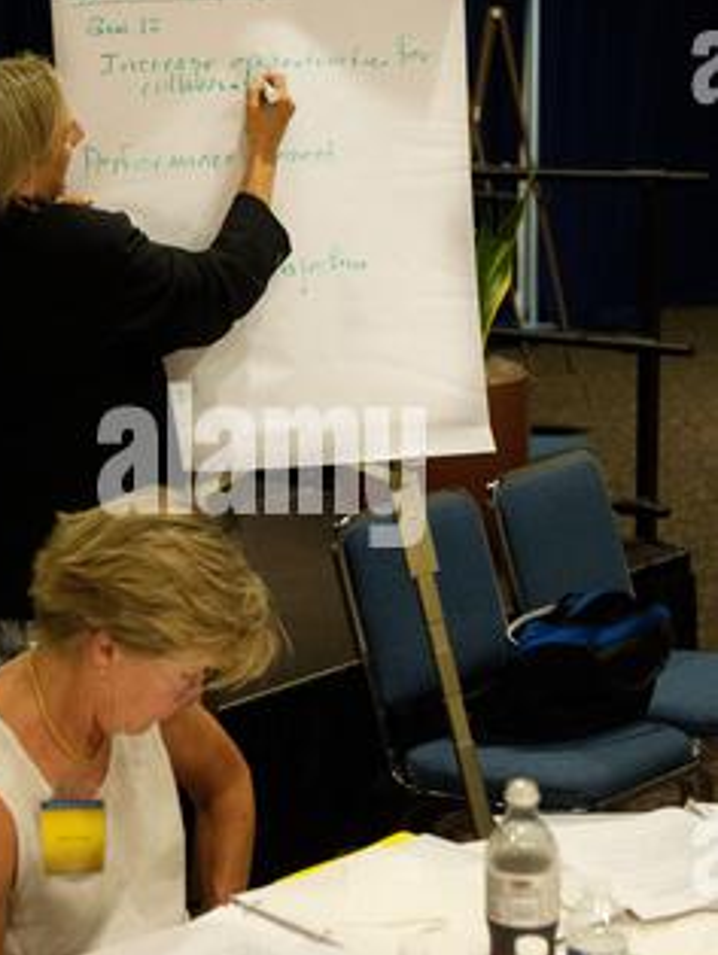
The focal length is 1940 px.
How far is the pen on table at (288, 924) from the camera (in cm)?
185.1
